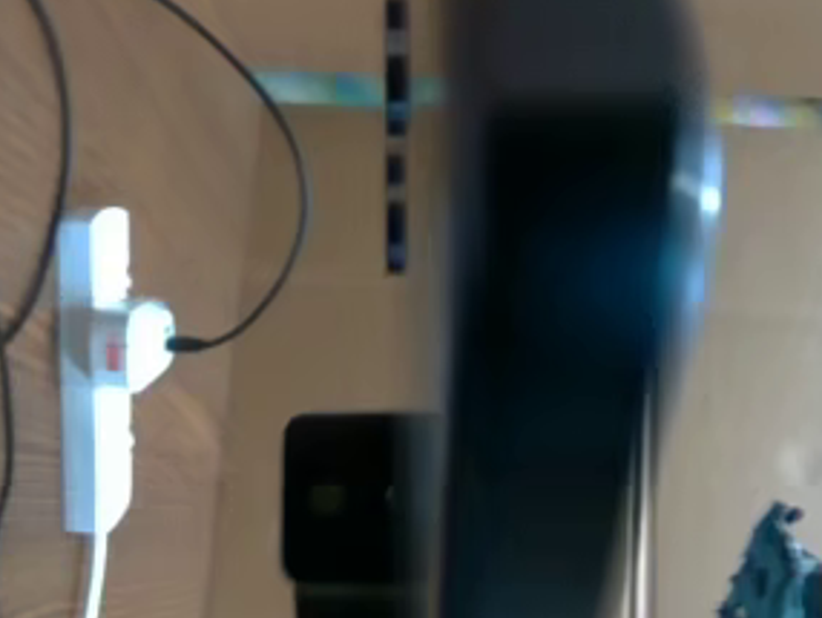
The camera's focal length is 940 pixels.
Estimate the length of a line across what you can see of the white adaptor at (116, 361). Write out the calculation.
Physical size ≈ 20.6 cm
Edge pixels: (116, 208), (116, 524)
Apparent size = 524 − 208 = 316 px
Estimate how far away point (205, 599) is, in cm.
95.4
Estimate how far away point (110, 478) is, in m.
0.59
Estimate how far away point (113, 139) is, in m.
0.63
